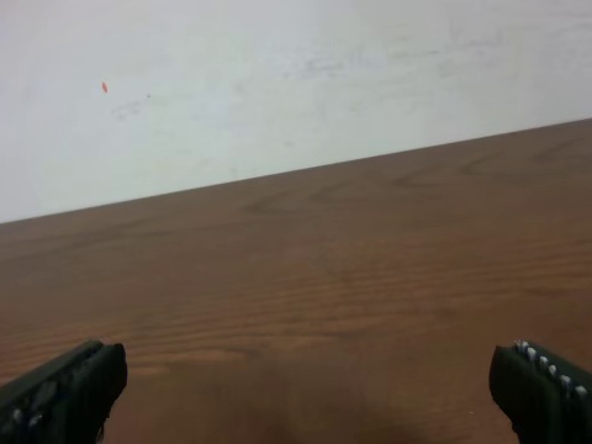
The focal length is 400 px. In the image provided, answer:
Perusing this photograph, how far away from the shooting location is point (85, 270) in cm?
47.8

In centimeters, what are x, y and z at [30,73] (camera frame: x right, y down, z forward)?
(-35.1, -19.7, 54.0)

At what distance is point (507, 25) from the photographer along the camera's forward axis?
542 mm

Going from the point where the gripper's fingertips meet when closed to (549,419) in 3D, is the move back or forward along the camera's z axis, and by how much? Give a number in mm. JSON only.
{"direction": "back", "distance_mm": 18}

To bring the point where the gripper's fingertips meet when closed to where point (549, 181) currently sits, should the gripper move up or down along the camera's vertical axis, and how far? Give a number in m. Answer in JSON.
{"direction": "up", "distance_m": 0.083}

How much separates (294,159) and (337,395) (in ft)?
1.314

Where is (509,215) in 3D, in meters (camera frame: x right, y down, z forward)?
(0.235, -0.007, 0.430)

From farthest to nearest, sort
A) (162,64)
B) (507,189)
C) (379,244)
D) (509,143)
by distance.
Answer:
(509,143), (162,64), (507,189), (379,244)

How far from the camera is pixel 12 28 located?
20.26 inches

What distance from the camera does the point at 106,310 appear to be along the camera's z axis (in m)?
0.406

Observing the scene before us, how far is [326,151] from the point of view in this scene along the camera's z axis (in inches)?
24.07

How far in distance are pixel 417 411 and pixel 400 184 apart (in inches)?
12.97

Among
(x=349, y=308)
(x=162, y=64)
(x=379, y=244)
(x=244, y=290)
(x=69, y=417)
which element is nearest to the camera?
(x=69, y=417)

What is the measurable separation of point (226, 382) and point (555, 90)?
62.0cm

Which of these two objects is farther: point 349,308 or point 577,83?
point 577,83

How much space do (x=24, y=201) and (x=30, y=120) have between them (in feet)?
0.429

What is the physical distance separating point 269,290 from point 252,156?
277 millimetres

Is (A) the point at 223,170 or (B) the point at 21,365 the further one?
(A) the point at 223,170

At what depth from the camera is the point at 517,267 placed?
35.7 centimetres

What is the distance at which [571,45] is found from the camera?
56.0cm

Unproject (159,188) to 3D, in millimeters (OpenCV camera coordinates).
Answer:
(-208, -52, 623)

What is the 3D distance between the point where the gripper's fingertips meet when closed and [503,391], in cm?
4.9

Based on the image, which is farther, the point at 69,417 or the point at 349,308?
the point at 349,308

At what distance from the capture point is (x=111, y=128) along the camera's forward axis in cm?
57.9

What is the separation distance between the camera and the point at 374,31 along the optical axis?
536mm

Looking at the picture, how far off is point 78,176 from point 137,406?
1.388 feet

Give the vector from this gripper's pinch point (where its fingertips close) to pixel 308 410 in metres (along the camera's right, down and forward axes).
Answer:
(0.006, 0.095, 0.178)
